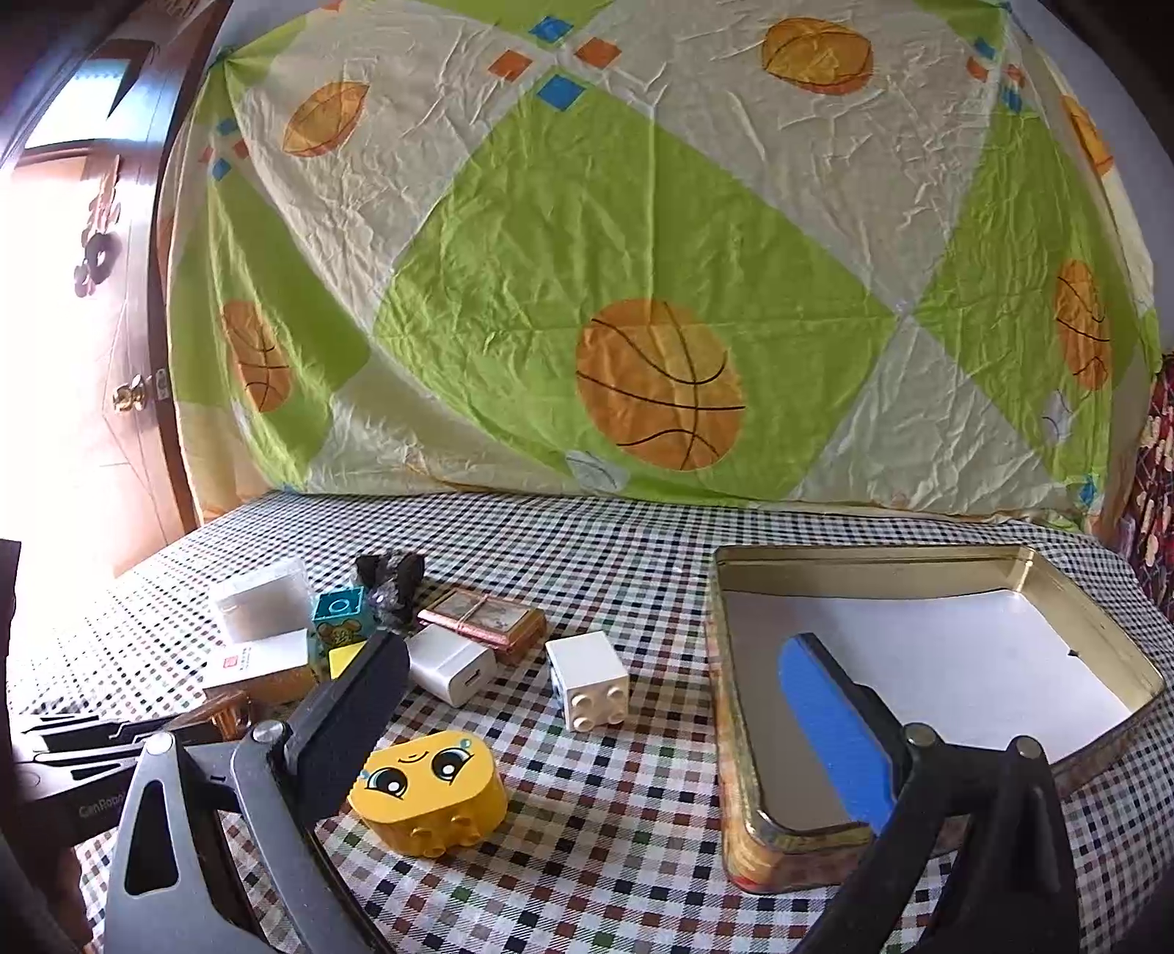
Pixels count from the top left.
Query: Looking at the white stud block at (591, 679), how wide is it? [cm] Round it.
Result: 4 centimetres.
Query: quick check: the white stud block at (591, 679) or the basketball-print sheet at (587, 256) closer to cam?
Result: The white stud block.
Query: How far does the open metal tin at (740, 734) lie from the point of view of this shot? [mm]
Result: 139 millimetres.
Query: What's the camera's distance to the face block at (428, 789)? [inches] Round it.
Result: 5 inches.
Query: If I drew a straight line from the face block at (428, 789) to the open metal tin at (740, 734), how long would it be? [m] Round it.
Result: 0.12 metres.
